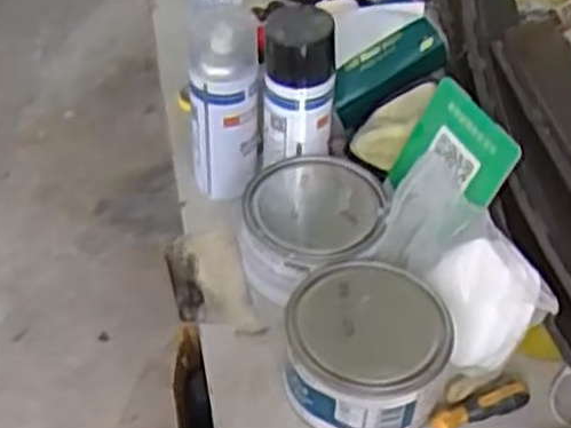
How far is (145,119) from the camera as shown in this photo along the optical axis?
77.08 inches

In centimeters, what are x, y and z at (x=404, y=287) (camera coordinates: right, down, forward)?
(9.7, 6.0, 75.0)

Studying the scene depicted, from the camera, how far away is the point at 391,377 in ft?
2.276

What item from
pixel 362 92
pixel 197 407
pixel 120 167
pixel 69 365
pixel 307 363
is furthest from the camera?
pixel 120 167

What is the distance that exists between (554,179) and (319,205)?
211 mm

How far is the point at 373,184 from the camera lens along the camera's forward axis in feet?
2.731

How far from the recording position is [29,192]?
6.094 feet

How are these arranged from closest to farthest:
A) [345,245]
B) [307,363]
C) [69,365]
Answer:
[307,363] → [345,245] → [69,365]

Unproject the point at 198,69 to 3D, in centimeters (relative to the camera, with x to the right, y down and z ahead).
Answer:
(-8.0, -13.3, 82.5)

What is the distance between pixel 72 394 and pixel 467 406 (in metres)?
0.978

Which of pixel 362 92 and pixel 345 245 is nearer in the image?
pixel 345 245

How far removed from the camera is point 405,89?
3.112 feet

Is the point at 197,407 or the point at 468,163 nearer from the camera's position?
the point at 468,163

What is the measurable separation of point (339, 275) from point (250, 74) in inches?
8.40

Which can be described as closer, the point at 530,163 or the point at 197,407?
the point at 530,163

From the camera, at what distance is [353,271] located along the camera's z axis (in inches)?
30.09

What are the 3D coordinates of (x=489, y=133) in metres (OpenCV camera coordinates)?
(0.176, -0.070, 0.800)

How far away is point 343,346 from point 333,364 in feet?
0.061

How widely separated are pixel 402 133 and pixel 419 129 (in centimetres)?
3.8

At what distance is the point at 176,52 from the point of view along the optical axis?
114.4cm

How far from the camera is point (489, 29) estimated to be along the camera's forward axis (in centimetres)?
99.8

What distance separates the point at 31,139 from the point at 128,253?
38.8cm

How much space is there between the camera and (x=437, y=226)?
2.699 ft
